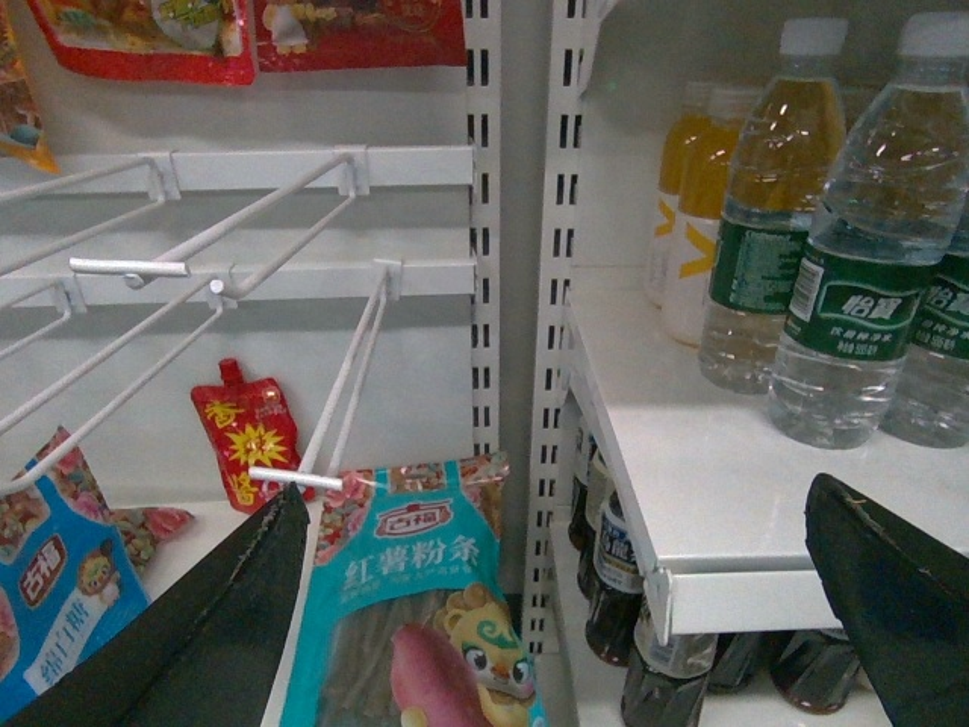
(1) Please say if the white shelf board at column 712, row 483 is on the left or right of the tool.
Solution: Looks like right.
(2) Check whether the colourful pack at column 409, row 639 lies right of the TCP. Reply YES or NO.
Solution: NO
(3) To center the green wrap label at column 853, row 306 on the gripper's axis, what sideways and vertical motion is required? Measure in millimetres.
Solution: The alignment correction needed for the green wrap label at column 853, row 306 in the gripper's own frame is 175 millimetres right and 57 millimetres down.
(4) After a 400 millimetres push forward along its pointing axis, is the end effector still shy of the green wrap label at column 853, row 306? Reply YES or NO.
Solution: NO
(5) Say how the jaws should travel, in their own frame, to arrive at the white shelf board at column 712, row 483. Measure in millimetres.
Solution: Go 108 millimetres right, 150 millimetres down and 184 millimetres forward.
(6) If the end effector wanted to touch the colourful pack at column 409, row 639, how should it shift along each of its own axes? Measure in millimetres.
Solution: Measured from the fingertips in the end effector's frame, the colourful pack at column 409, row 639 lies 79 millimetres left, 340 millimetres down and 225 millimetres forward.
